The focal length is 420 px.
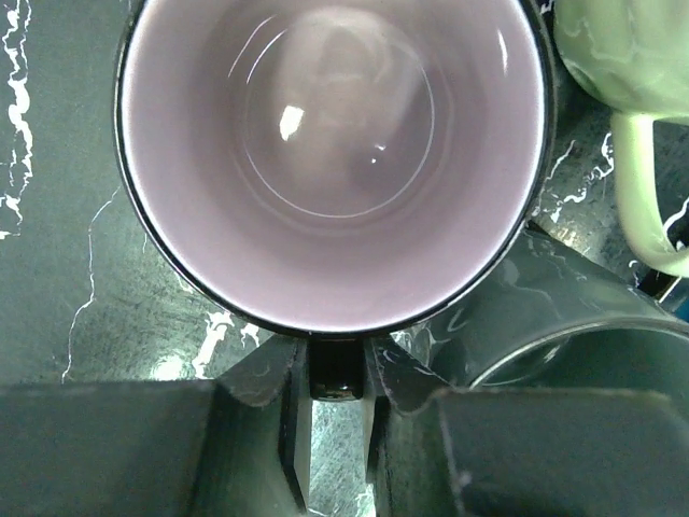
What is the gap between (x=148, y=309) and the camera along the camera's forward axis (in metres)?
0.20

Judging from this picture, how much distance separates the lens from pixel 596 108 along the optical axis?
16.3 centimetres

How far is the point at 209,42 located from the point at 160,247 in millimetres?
49

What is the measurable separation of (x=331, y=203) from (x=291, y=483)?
86mm

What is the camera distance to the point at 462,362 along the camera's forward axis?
118 mm

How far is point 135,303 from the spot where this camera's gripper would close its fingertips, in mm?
106

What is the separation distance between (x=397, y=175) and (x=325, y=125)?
0.108 feet

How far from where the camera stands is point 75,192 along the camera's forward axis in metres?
0.17

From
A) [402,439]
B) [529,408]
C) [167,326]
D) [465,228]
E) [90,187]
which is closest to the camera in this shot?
[529,408]

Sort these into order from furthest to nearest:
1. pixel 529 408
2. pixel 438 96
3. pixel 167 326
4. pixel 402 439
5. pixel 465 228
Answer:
pixel 167 326 → pixel 438 96 → pixel 465 228 → pixel 402 439 → pixel 529 408

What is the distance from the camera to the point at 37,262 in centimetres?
18.7

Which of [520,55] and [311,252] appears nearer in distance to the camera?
[520,55]

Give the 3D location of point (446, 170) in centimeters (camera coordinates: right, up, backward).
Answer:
(2.9, 2.6, -12.1)

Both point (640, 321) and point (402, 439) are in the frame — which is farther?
point (640, 321)

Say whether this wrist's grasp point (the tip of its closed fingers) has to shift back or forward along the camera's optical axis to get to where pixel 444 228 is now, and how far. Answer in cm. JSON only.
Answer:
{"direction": "back", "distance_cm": 4.0}

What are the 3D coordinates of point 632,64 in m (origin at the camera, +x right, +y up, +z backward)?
(0.078, 0.054, -0.112)

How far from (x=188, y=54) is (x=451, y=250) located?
0.07 m

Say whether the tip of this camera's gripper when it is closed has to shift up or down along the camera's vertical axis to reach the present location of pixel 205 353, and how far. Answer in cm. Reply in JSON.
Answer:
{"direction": "down", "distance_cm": 2.5}

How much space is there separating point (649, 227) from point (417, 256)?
73mm

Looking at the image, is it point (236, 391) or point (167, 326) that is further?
point (167, 326)

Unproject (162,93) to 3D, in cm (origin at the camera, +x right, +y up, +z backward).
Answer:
(-4.0, 3.7, -9.0)

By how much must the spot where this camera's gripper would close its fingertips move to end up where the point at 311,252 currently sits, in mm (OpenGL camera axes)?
(-8, 22, 29)

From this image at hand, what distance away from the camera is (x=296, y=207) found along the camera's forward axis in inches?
5.39

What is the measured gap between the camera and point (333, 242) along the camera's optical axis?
125 mm

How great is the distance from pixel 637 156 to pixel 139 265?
0.20 m

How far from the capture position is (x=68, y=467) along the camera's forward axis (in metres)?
0.03

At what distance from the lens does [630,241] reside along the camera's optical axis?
125 mm
